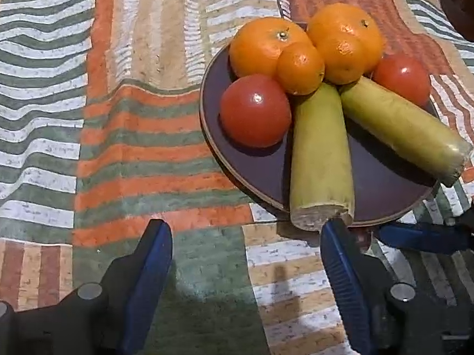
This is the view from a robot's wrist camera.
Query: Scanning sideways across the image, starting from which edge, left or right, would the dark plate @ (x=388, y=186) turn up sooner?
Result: right
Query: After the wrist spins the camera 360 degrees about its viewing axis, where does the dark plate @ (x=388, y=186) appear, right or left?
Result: right
